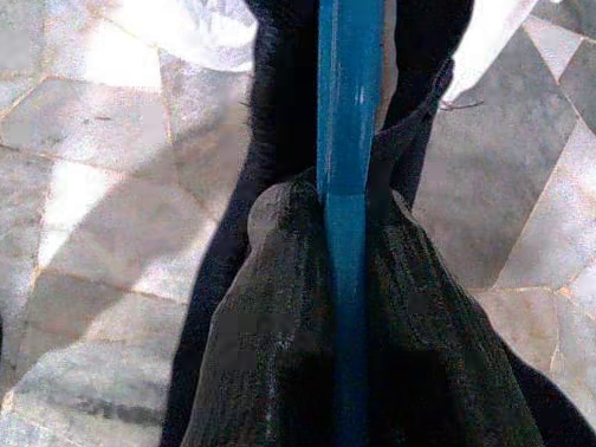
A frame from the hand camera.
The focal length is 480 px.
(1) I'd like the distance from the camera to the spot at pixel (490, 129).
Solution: Roughly 0.781 metres from the viewpoint.
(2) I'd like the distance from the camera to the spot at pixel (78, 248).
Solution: Roughly 0.665 metres from the viewpoint.
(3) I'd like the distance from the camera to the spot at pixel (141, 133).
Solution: Roughly 0.702 metres from the viewpoint.
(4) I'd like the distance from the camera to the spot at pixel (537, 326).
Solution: Roughly 0.753 metres from the viewpoint.
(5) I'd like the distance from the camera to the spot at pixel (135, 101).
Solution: Roughly 0.708 metres from the viewpoint.
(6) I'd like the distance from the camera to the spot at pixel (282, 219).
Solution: Roughly 0.078 metres from the viewpoint.
